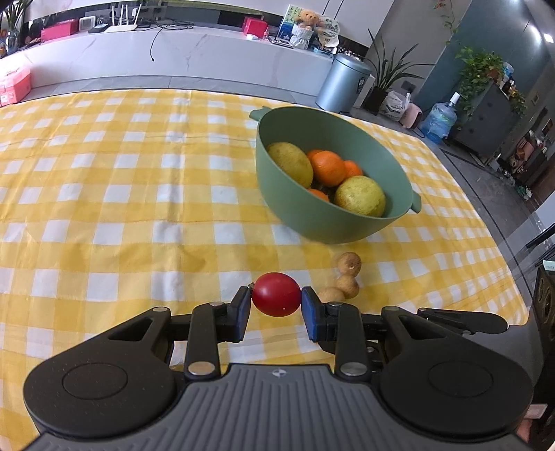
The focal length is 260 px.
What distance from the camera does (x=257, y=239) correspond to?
0.269m

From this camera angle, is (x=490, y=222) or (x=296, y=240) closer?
(x=296, y=240)

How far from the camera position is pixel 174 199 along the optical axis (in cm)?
26.6

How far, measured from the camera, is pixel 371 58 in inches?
66.27

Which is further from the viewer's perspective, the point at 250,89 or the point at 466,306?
the point at 250,89

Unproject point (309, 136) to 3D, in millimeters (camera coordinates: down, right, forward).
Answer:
(-136, 44, 348)

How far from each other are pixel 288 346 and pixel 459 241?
404 millimetres

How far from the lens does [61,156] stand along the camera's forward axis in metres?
0.245

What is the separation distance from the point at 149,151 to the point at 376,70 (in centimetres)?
209.6

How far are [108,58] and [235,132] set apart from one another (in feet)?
4.780

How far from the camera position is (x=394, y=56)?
1.678 m

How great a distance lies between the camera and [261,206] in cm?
29.8

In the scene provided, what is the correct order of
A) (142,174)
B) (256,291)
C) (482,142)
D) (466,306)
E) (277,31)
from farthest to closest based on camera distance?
(482,142)
(277,31)
(466,306)
(142,174)
(256,291)

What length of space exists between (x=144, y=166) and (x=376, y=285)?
1.031 feet

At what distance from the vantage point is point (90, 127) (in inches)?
11.46

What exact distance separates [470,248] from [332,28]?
1.790 meters

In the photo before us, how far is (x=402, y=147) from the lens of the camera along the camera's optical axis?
0.577 m

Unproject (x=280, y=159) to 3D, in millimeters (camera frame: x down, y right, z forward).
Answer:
(-79, 2, 273)

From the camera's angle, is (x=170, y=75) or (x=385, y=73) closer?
(x=170, y=75)

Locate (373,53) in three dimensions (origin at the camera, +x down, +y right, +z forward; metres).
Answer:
(-1.463, 0.772, 1.644)

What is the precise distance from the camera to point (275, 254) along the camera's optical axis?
26.4 cm

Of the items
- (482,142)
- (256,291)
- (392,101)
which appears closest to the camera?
(256,291)

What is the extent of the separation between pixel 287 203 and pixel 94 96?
1.403 feet
